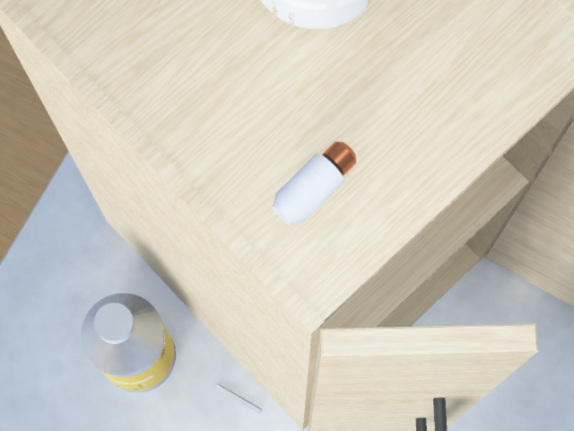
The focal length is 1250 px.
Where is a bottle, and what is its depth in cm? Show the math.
Location: (128, 342)
Opposite edges: (101, 371), (158, 314)
Span in pixels = √((158 − 101)² + (371 − 314)²) = 81 px
Real span ≈ 6.4 cm
Distance = focal length × real span / span in pixels = 1250 × 6.4 / 81 = 98.8 cm
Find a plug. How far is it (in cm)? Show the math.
Location: (314, 183)
Opposite edges: (280, 216), (350, 148)
Span in pixels = √((350 − 280)² + (216 − 148)²) = 98 px
Real span ≈ 5.1 cm
Distance = focal length × real span / span in pixels = 1250 × 5.1 / 98 = 65.1 cm
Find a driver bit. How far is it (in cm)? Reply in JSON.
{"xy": [239, 399], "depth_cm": 111.7}
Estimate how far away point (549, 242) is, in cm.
102.0
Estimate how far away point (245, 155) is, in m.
0.66
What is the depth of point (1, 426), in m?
1.12
